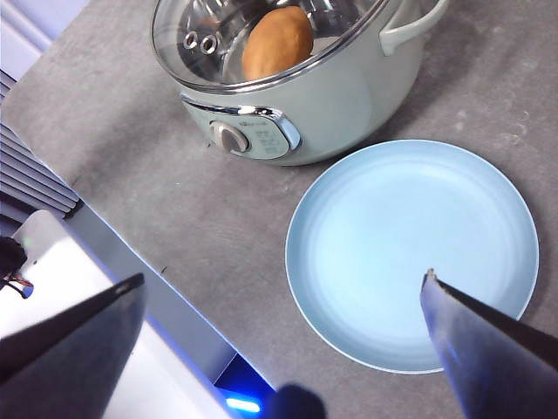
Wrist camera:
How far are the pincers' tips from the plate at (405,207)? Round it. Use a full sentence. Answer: Distance from the claw tips to the plate is estimated at 25 centimeters.
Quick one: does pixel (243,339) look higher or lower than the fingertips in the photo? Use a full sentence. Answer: In the photo, pixel (243,339) appears lower than the fingertips.
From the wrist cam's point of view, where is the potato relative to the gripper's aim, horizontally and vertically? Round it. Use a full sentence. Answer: Aligning the claw with the potato in the end effector's frame takes 0 centimeters left and 8 centimeters up.
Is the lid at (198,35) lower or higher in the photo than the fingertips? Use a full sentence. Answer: In the photo, the lid at (198,35) appears higher than the fingertips.
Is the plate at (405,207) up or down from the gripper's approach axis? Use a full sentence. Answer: In the end effector's frame, pointing straight at the plate at (405,207) requires the gripper to move down.
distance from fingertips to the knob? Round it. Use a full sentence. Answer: Measured at the fingertips, my distance to the knob is 25 centimeters.
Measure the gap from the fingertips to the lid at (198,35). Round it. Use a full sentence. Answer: Measured from the fingertips, the lid at (198,35) is 35 centimeters away.
